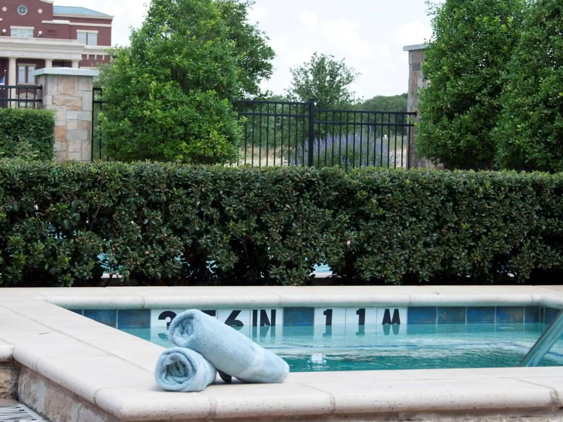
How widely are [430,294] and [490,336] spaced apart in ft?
1.96

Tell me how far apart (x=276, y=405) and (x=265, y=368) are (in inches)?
11.4

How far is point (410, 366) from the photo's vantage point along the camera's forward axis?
5.56 meters

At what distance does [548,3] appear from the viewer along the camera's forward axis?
11.6 m

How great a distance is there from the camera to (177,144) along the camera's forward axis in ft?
48.7

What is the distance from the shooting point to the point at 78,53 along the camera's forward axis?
69.2 meters

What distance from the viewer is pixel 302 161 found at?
1219cm

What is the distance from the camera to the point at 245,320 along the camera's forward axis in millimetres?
6516

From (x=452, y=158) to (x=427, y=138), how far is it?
0.61 m

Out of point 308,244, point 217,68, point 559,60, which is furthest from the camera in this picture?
point 217,68

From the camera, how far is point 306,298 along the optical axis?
663 cm

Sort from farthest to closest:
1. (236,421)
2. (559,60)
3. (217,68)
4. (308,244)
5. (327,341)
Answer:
(217,68)
(559,60)
(308,244)
(327,341)
(236,421)

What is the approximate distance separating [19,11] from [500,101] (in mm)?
65998

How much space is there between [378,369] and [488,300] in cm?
208

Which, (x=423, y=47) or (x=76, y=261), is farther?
(x=423, y=47)

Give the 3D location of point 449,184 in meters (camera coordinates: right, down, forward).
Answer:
(1.64, -0.26, 8.12)

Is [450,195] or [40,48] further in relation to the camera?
[40,48]

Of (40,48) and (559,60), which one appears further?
(40,48)

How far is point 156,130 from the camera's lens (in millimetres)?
14785

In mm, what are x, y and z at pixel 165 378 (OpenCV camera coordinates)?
(-470, 677, 3324)

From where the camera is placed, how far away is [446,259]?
26.7ft

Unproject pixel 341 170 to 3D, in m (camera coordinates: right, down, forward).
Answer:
(0.58, -0.39, 7.92)

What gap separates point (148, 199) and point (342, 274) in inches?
84.7
